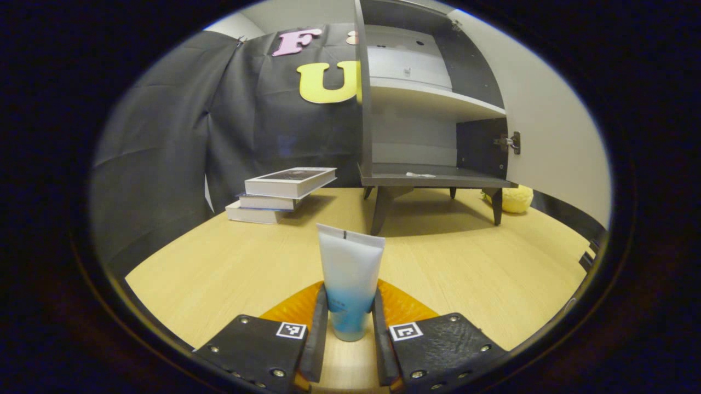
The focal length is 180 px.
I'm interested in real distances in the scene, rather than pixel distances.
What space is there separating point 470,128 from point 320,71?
0.707 metres

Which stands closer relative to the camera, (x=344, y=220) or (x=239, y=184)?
(x=344, y=220)

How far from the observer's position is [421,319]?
0.071m

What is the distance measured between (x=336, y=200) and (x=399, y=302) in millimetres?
511

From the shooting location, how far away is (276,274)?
0.230 metres

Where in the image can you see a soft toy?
(516, 197)

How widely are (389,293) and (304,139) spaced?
740mm

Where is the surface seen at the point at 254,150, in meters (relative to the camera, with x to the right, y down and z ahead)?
(-0.453, -0.269, 0.716)

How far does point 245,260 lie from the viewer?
25.5 cm

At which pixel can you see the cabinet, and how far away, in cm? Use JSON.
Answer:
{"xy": [421, 109], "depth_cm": 38.3}

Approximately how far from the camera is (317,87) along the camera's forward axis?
24.93 inches

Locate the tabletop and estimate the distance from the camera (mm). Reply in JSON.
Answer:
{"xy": [466, 262], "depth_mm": 234}

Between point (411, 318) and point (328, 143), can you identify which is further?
point (328, 143)

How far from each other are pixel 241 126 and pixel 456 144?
939 millimetres

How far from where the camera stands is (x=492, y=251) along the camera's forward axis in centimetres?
24.6

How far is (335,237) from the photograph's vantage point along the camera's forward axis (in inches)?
3.97

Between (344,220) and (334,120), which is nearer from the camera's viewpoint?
(344,220)

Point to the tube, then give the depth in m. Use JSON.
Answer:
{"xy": [350, 277], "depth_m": 0.098}

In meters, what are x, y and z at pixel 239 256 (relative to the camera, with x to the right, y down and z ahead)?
(-0.205, 0.119, 0.262)

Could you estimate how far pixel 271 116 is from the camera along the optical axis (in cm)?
66.9

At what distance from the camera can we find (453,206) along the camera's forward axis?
490 mm
